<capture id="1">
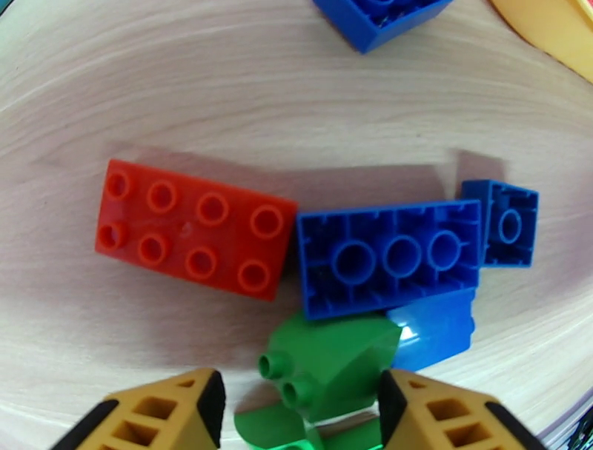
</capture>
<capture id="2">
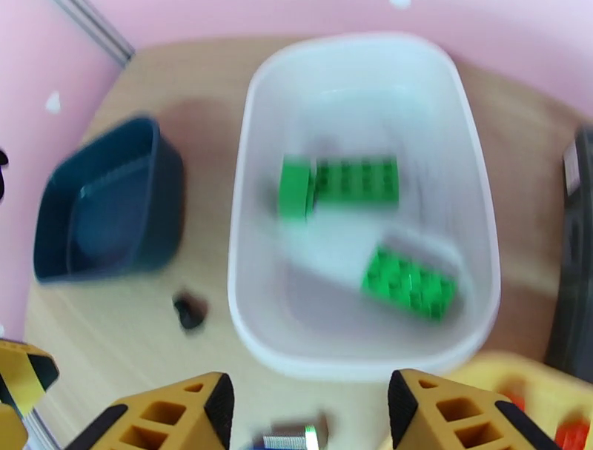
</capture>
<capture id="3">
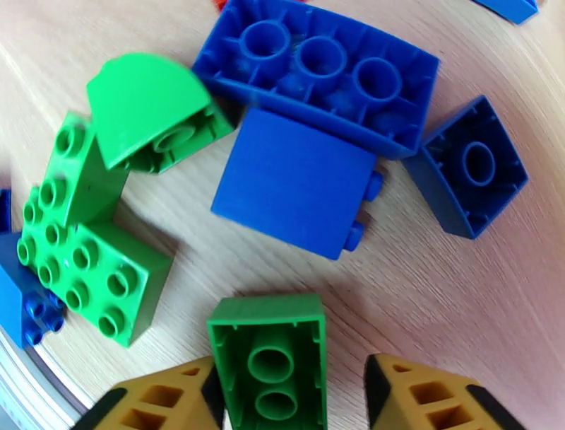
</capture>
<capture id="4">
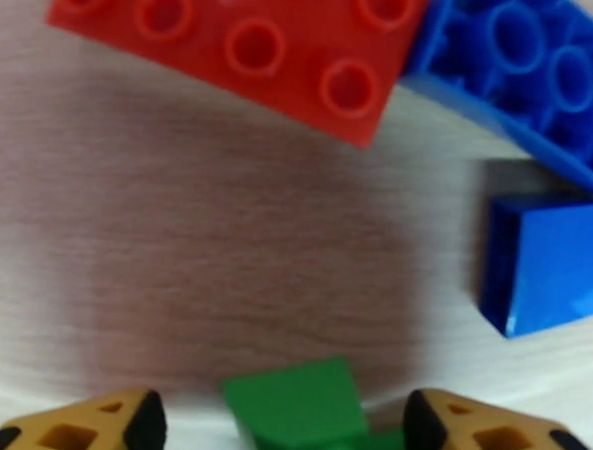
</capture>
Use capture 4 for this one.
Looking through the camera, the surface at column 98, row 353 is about 0.10 m away.
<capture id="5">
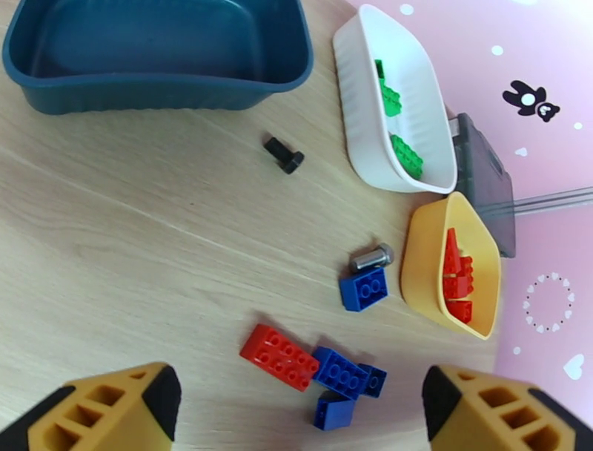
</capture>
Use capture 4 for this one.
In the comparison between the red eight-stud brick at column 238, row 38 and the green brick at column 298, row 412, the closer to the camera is the red eight-stud brick.
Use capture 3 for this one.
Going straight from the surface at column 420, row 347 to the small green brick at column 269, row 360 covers 0.06 m.
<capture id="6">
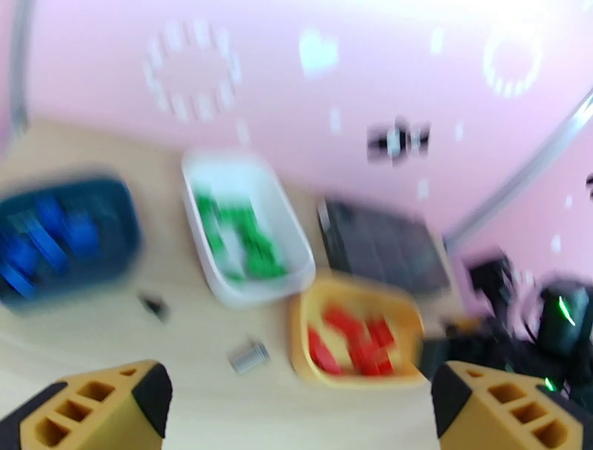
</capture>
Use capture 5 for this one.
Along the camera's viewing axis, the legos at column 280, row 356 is 0.23 m out.
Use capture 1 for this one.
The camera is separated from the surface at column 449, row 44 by 0.11 m.
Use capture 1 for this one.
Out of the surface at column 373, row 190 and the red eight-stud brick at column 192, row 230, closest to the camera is the red eight-stud brick at column 192, row 230.
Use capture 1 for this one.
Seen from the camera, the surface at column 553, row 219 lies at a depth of 0.12 m.
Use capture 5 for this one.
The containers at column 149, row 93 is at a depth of 0.17 m.
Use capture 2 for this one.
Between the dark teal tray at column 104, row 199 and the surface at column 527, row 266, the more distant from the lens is the dark teal tray at column 104, row 199.
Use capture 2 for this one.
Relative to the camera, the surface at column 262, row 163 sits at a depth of 0.23 m.
